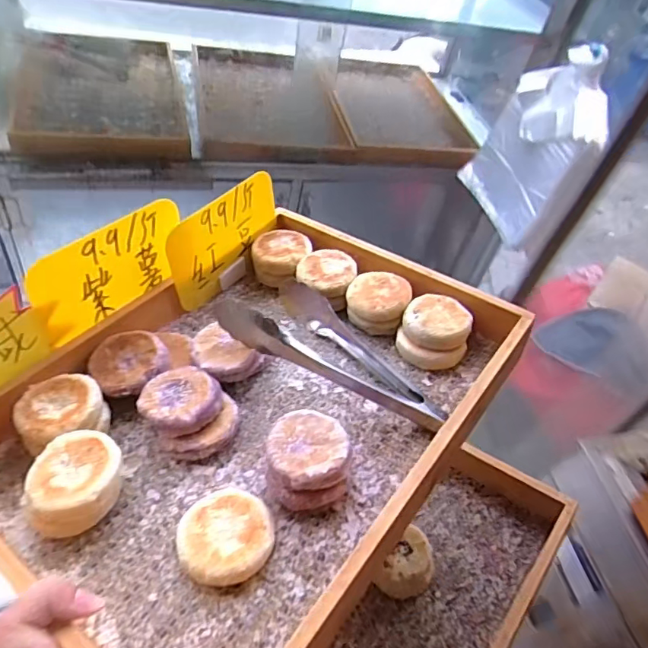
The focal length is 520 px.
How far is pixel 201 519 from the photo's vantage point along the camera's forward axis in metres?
0.343

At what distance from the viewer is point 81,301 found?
0.422 metres

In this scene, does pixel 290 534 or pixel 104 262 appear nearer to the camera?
pixel 290 534

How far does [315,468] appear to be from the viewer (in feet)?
1.149

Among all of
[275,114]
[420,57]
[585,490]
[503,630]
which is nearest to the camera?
[503,630]

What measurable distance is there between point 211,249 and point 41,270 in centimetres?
15.7

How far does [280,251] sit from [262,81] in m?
1.285

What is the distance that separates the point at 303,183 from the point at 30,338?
109.4 cm

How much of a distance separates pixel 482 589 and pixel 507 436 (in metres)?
1.135

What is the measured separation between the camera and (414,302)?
48.0 centimetres

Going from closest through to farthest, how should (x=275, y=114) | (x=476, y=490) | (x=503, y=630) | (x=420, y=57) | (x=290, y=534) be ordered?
(x=290, y=534) → (x=503, y=630) → (x=476, y=490) → (x=275, y=114) → (x=420, y=57)

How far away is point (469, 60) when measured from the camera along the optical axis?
181.7 centimetres

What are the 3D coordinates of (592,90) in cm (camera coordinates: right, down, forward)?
(51.4, -44.9, 99.9)

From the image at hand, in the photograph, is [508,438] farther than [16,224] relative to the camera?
Yes

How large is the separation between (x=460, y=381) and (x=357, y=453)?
4.49 inches

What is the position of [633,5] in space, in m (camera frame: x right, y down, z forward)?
(0.607, -0.624, 1.021)

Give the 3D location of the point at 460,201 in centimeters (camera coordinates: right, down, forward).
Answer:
(41.9, -37.4, 159.7)

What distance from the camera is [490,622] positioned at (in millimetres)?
470

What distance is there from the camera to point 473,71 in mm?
1805

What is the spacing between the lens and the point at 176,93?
1.463 meters

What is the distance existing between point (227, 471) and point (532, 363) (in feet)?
3.835

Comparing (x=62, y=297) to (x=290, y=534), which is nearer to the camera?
(x=290, y=534)

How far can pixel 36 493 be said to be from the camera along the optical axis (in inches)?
13.27
